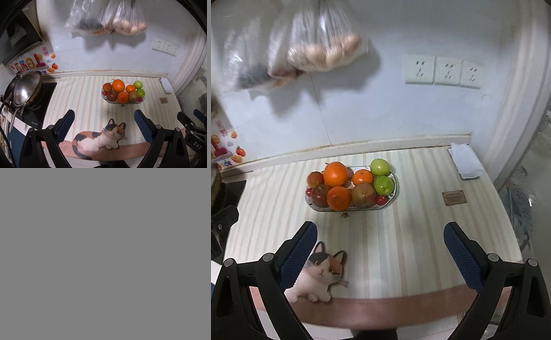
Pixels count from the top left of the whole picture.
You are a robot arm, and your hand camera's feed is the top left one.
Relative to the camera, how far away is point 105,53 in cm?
46.3

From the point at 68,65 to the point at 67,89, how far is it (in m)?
0.172

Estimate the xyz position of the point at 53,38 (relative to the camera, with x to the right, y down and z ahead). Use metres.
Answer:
(-0.308, -0.304, 0.342)

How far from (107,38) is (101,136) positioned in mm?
514

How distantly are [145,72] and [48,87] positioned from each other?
0.788 meters

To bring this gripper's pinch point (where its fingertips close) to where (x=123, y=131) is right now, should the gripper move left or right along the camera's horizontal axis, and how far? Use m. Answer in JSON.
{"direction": "right", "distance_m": 0.096}

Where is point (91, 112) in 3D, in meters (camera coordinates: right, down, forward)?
(-0.070, 0.139, 0.419)

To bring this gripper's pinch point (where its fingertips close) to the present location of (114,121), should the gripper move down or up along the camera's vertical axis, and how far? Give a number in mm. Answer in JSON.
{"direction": "down", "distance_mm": 140}

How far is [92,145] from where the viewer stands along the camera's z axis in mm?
307

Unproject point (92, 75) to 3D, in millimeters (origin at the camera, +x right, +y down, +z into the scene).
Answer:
(-90, -91, 597)

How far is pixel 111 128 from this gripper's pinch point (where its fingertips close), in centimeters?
29.1

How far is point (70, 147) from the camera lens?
11.39 inches

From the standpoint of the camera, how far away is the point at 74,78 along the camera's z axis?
0.587 meters

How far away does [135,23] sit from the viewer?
24.5cm

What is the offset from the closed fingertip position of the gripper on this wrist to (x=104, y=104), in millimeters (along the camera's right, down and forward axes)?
(4, 60, 321)

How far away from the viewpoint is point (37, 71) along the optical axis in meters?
0.413

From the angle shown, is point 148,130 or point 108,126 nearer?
point 148,130

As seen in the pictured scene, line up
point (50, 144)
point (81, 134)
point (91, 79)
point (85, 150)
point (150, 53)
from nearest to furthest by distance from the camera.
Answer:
point (50, 144) → point (85, 150) → point (81, 134) → point (150, 53) → point (91, 79)

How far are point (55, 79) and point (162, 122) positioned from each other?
85.1cm

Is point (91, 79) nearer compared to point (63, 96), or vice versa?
point (63, 96)

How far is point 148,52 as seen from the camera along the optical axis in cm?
43.4

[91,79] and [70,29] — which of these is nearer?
[70,29]

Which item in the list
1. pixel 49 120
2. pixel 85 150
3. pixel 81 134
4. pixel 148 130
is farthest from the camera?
pixel 49 120

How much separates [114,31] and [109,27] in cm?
5.9

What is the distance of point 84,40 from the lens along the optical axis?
1.270ft

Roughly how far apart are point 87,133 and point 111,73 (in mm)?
429

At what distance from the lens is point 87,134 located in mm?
344
